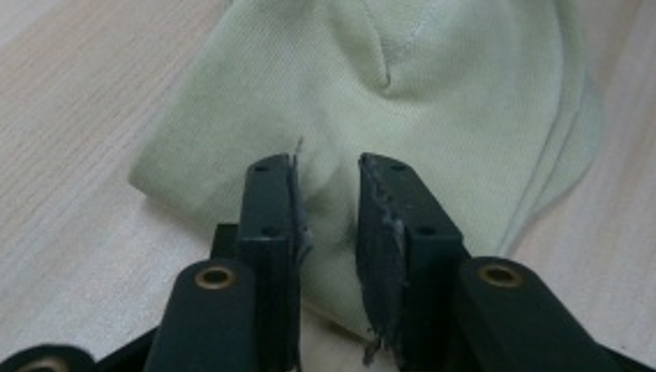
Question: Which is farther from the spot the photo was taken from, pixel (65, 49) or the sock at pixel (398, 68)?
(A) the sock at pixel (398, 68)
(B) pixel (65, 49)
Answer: (B)

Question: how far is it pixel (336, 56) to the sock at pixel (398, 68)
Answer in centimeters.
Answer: 1.5 centimeters

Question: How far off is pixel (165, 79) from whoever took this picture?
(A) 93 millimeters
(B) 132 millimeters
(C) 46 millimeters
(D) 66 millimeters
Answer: (B)

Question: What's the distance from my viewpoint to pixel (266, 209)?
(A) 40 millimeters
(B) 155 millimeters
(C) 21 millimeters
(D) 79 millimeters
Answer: (D)

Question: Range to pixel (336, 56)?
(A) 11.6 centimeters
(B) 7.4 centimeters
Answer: (A)

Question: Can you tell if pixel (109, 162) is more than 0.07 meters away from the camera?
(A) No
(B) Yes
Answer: (B)

